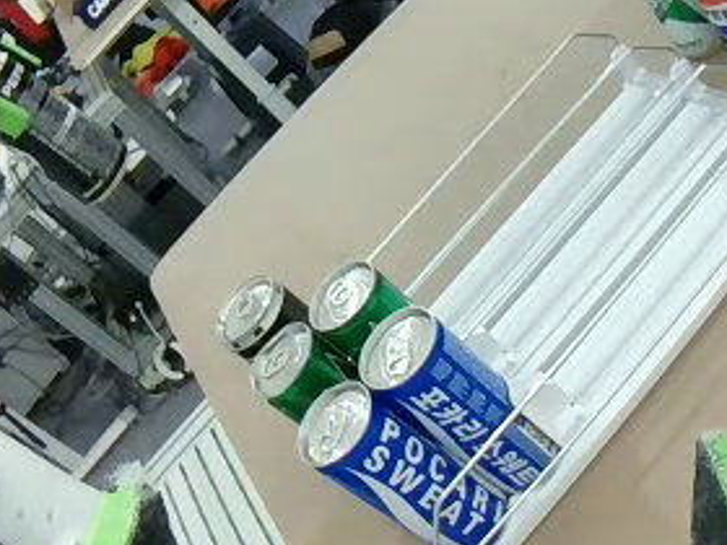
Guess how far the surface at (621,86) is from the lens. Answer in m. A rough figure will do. 0.76 metres.
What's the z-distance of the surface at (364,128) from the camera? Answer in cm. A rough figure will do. 102 centimetres.
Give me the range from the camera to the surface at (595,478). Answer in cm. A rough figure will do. 55 centimetres.
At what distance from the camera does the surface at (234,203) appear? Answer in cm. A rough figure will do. 112 centimetres.
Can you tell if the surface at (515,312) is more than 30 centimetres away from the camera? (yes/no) Yes.
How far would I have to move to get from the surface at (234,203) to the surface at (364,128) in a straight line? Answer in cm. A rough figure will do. 20 centimetres.
